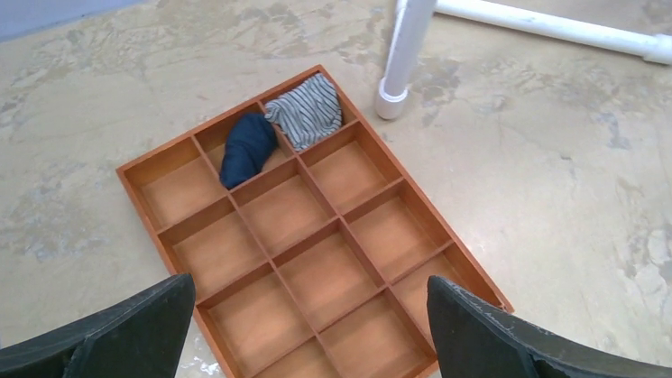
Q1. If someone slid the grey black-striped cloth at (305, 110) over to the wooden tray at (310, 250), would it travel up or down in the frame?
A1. Down.

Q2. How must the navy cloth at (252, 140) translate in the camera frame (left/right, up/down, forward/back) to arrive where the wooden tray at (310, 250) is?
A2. Right: 6.5 cm, down: 12.2 cm, forward: 0.7 cm.

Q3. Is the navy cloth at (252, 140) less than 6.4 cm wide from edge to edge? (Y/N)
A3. Y.

